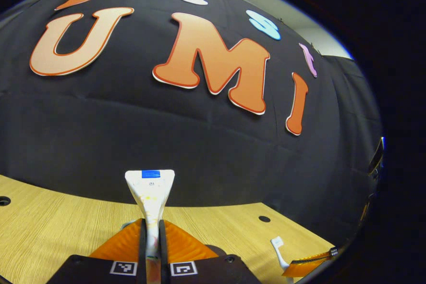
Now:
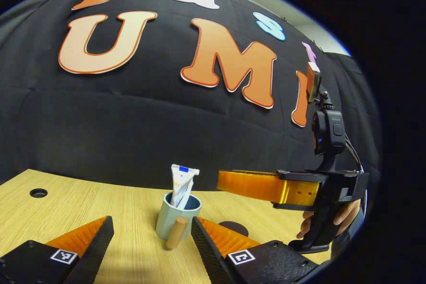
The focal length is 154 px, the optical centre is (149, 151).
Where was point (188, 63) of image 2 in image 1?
[163, 60]
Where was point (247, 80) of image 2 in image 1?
[234, 81]
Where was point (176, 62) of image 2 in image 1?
[150, 60]
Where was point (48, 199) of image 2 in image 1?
[10, 208]
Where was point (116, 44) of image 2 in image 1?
[85, 43]
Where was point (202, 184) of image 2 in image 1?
[180, 199]
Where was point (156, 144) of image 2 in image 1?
[124, 155]
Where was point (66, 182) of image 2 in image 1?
[31, 192]
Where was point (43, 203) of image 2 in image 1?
[4, 212]
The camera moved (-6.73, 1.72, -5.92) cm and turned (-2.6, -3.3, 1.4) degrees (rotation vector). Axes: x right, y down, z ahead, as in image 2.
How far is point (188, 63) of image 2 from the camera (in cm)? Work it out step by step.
Same point in image 1: (163, 60)
Lens distortion: too large to triangulate
Depth ≈ 38.5 cm
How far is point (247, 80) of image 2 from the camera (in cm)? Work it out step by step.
Same point in image 1: (234, 81)
Lens distortion: too large to triangulate
Depth ≈ 39.7 cm
